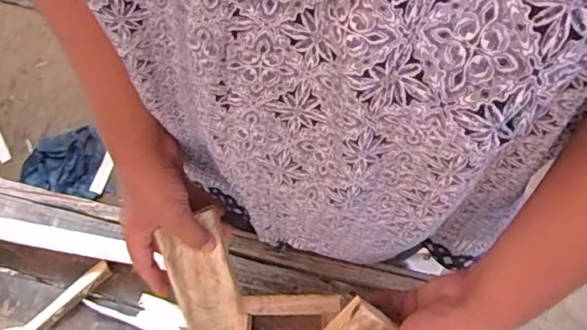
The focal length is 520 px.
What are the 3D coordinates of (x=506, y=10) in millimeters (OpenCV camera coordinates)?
(74, -54, 178)

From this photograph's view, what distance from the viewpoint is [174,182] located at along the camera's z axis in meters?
0.469

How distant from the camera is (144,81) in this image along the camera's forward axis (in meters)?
0.352

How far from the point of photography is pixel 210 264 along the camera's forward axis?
52.6 cm

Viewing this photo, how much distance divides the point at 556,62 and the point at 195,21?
0.148 m

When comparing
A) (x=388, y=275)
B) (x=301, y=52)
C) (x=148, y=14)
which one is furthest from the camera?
(x=388, y=275)

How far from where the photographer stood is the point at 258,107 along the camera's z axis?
27.6cm

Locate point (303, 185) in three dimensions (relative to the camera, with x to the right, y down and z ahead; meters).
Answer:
(0.007, 0.012, 0.322)

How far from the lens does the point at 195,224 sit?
489 mm

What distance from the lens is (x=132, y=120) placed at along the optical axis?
1.409 ft

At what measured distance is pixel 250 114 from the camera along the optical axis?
281 millimetres

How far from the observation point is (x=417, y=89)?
0.210 metres

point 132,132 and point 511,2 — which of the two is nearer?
point 511,2

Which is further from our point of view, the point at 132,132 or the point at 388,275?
the point at 388,275

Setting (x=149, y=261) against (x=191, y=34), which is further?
(x=149, y=261)

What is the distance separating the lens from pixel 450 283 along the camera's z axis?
0.453 m

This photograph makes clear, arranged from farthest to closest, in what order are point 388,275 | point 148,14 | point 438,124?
point 388,275 → point 148,14 → point 438,124

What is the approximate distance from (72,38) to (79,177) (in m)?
0.976

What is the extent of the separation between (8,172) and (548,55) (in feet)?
4.777

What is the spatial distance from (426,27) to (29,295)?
623 millimetres

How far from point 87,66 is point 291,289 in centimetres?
33.0

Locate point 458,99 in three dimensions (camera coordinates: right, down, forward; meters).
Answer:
(0.064, -0.026, 0.201)

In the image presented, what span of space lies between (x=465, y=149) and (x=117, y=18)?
0.640ft
